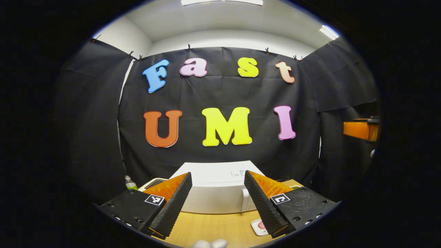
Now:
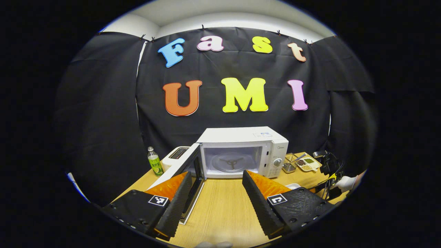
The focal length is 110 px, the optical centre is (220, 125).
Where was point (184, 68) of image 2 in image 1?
[166, 94]
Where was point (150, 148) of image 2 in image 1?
[127, 177]
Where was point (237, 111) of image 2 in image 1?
[218, 144]
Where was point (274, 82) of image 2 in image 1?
[259, 111]
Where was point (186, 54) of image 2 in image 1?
[169, 79]
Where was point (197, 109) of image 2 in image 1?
[176, 141]
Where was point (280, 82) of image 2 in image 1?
[266, 110]
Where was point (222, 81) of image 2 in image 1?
[203, 112]
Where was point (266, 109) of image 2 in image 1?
[249, 141]
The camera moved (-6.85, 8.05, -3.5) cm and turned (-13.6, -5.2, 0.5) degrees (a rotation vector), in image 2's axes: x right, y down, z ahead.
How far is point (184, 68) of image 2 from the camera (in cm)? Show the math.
Same point in image 1: (166, 94)
Lens distortion: too large to triangulate
Estimated depth: about 69.6 cm
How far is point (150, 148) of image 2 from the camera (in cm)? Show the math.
Same point in image 1: (127, 177)
Lens distortion: too large to triangulate
Estimated depth: about 45.6 cm
